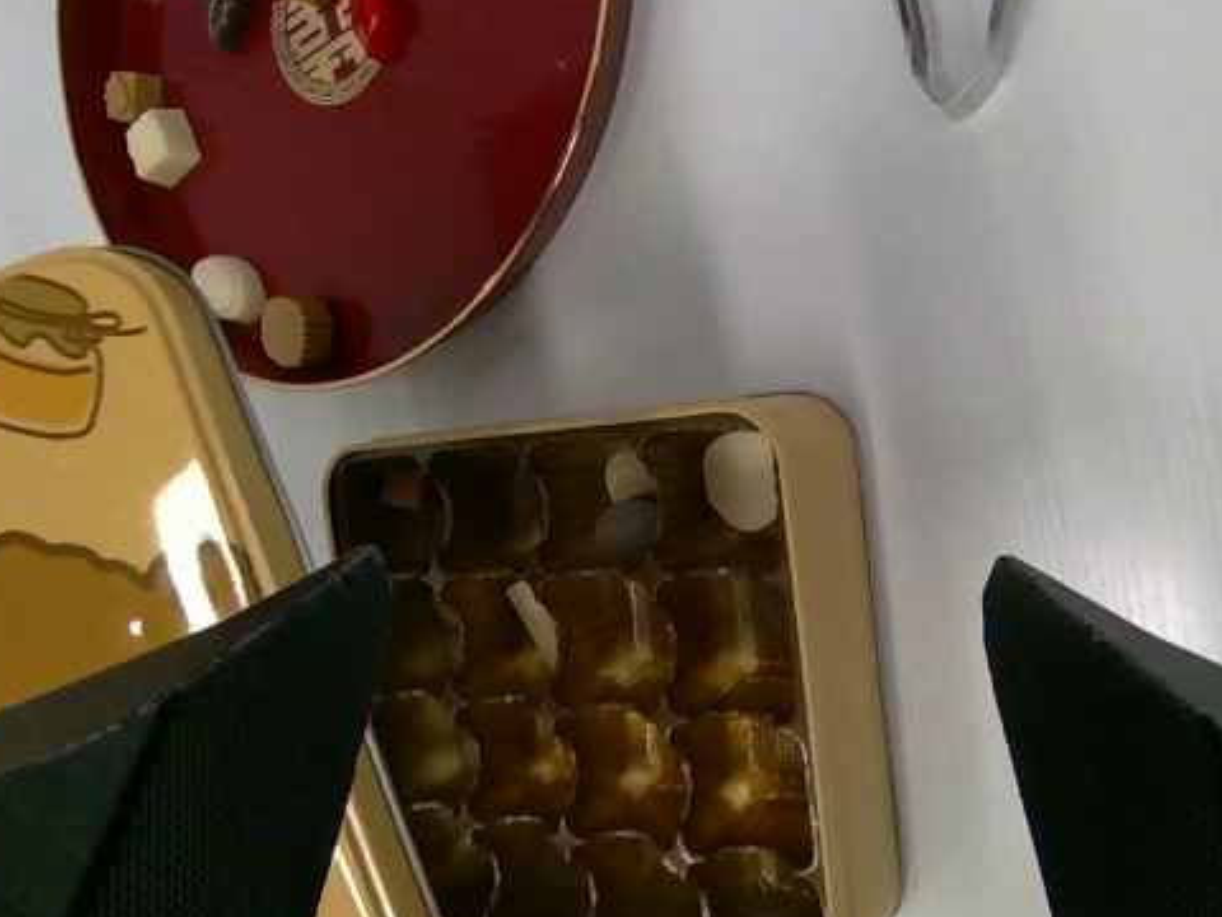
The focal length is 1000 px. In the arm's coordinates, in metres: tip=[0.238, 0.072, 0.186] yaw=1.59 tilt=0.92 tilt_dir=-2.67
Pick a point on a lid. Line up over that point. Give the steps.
Lid: at (82, 508)
Going straight down, the gripper lands at: (977, 479)
Gap right in the picture ≈ -0.107 m
Gap up in the picture ≈ 0.007 m, after correcting for the viewing angle (in raw pixels, the point is below the landing spot)
Picture right, in the arm's axes = (cos(yaw), sin(yaw)) = (cos(1.59), sin(1.59)) = (-0.019, 1.000)
Picture up, in the arm's axes = (-sin(yaw), cos(yaw)) = (-1.000, -0.019)
Move = gap right × picture right + gap up × picture up = -0.107 × (-0.019, 1.000) + 0.007 × (-1.000, -0.019) = (-0.005, -0.107) m
New position = tip + move = (0.238, 0.072) + (-0.005, -0.107) = (0.233, -0.035) m
Distance to move = √((-0.005)² + (-0.107)²) = 0.107 m
Lined up already (within 0.02 m)? 0.107 ≥ 0.02, so no
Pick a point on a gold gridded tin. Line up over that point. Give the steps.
Gold gridded tin: at (637, 890)
Going straight down, the gripper lands at: (977, 479)
Gap right in the picture ≈ -0.094 m
Gap up in the picture ≈ -0.133 m
Picture right, in the arm's axes = (cos(yaw), sin(yaw)) = (cos(1.59), sin(1.59)) = (-0.019, 1.000)
Picture up, in the arm's axes = (-sin(yaw), cos(yaw)) = (-1.000, -0.019)
Move = gap right × picture right + gap up × picture up = -0.094 × (-0.019, 1.000) + (-0.133) × (-1.000, -0.019) = (0.135, -0.091) m
New position = tip + move = (0.238, 0.072) + (0.135, -0.091) = (0.373, -0.019) m
Distance to move = √(0.135² + (-0.091)²) = 0.163 m
Lined up already (within 0.02 m)? 0.163 ≥ 0.02, so no
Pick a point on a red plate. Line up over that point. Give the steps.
Red plate: at (400, 205)
Going straight down, the gripper lands at: (977, 479)
Gap right in the picture ≈ -0.225 m
Gap up in the picture ≈ 0.098 m
Picture right, in the arm's axes = (cos(yaw), sin(yaw)) = (cos(1.59), sin(1.59)) = (-0.019, 1.000)
Picture up, in the arm's axes = (-sin(yaw), cos(yaw)) = (-1.000, -0.019)
Move = gap right × picture right + gap up × picture up = -0.225 × (-0.019, 1.000) + 0.098 × (-1.000, -0.019) = (-0.094, -0.227) m
New position = tip + move = (0.238, 0.072) + (-0.094, -0.227) = (0.144, -0.155) m
Distance to move = √((-0.094)² + (-0.227)²) = 0.246 m
Lined up already (within 0.02 m)? 0.246 ≥ 0.02, so no
